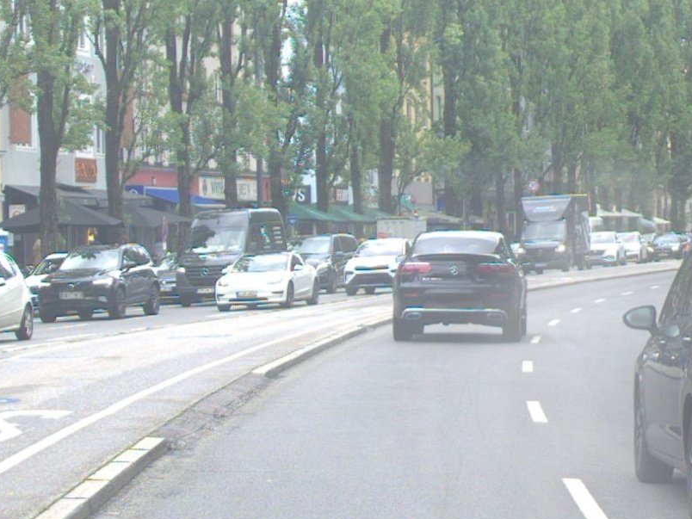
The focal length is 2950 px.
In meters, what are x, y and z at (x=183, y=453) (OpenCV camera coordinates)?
(-1.11, 1.32, 20.18)

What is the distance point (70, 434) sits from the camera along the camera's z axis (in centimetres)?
2095

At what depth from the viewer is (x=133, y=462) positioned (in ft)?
60.8

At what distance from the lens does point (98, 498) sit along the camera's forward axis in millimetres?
15932

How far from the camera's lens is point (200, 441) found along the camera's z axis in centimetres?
2120

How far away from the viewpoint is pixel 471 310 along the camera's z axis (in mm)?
41782

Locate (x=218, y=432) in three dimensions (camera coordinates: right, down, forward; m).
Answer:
(-0.97, 1.30, 22.28)

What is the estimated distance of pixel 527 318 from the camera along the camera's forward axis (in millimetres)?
41977

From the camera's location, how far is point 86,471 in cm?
1778

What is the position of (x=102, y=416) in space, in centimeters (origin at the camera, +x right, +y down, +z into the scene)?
(-191, 122, 2325)

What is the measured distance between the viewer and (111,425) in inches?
865

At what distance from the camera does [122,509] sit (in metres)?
16.3
